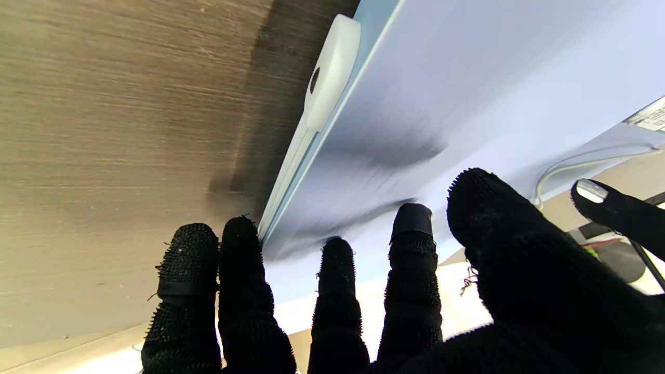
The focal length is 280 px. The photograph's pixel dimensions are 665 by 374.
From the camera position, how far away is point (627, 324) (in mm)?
45

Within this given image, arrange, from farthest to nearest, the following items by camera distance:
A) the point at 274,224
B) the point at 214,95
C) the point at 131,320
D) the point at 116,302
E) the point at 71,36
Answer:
the point at 131,320 → the point at 116,302 → the point at 274,224 → the point at 214,95 → the point at 71,36

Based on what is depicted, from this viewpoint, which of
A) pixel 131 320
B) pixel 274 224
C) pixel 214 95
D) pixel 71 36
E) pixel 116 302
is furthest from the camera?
pixel 131 320

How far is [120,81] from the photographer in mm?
79

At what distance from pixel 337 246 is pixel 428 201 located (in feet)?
0.178

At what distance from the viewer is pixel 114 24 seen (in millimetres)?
67

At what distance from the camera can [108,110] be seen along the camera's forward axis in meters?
0.086

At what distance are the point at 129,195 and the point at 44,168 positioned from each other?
0.098ft

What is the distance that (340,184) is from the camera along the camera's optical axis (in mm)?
108

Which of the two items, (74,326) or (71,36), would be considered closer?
(71,36)

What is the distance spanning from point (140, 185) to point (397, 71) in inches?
4.42

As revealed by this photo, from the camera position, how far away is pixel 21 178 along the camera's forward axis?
10.0 cm

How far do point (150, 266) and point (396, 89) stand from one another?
20.7 cm

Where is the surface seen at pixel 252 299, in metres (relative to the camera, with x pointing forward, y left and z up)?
(0.105, 0.028, -0.042)

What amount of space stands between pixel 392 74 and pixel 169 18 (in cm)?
5.7

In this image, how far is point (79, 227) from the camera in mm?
135

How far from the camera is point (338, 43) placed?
0.071 m

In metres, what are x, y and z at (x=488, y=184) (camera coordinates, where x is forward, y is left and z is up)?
(0.078, -0.044, 0.001)

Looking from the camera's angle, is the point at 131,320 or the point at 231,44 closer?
the point at 231,44

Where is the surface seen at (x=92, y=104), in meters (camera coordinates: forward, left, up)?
(0.083, 0.069, 0.024)

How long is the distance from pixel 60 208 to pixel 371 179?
0.132 meters

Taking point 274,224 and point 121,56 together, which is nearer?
point 121,56

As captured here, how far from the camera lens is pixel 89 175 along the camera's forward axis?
0.351 feet
